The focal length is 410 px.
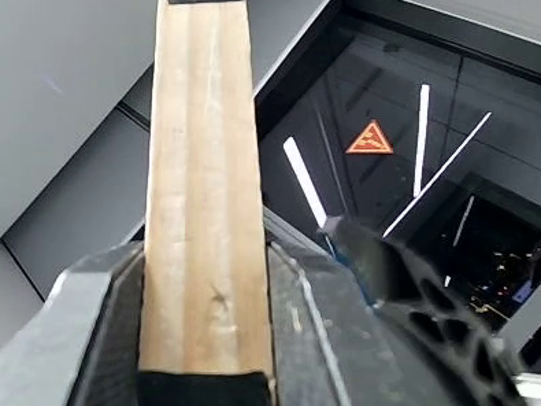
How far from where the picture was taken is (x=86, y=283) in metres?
0.065

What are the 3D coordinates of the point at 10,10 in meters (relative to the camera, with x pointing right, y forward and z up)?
(-0.980, 1.480, 0.730)

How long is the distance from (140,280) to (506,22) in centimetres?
191.1

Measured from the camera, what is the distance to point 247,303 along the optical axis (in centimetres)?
8.5

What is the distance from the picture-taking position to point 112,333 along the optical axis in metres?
0.061

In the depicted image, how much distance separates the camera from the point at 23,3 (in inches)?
59.07

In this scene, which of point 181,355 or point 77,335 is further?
point 181,355

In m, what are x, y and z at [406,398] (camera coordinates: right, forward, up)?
(0.016, 0.052, -0.024)

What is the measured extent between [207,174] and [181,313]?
0.110 feet

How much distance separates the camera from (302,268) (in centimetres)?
7.4

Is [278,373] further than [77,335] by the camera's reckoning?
Yes

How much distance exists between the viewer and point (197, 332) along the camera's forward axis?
81 mm

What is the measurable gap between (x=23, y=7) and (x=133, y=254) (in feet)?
6.092

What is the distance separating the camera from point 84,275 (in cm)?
6.7

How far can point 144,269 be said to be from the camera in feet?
0.275

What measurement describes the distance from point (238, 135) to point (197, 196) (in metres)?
0.020

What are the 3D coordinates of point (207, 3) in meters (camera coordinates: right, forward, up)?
(-0.018, 0.119, 0.056)

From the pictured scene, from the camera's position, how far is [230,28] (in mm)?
116
